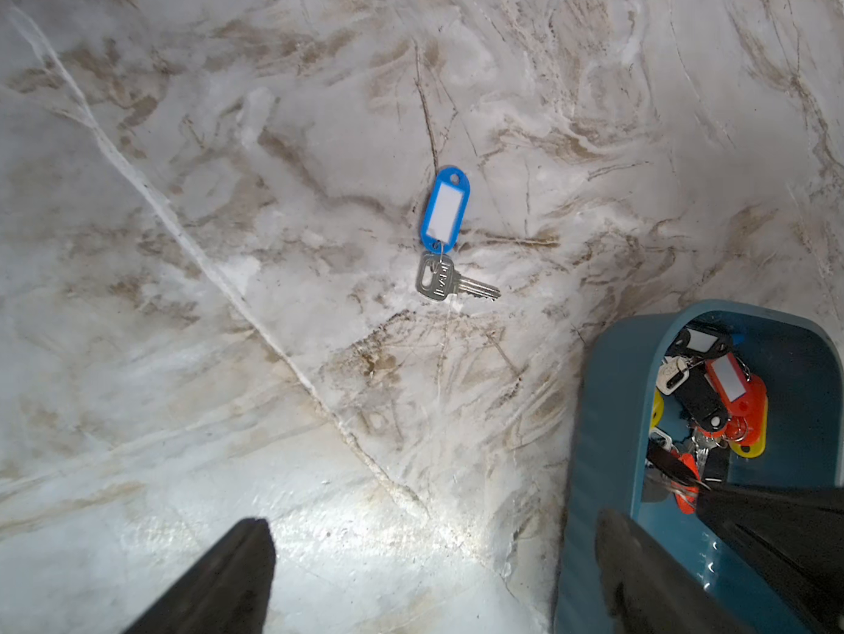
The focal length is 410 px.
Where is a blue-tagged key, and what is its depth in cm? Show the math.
Location: (452, 186)
Edges: (433, 251), (457, 168)
Size in pixels = √((457 − 433)² + (251 − 168)²) = 86 px
Actual size ≈ 4.7 cm
Distance from the camera = focal length × actual size / size in pixels = 410 × 4.7 / 86 = 22.4 cm
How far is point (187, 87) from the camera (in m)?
0.19
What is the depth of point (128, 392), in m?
0.19
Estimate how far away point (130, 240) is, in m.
0.19
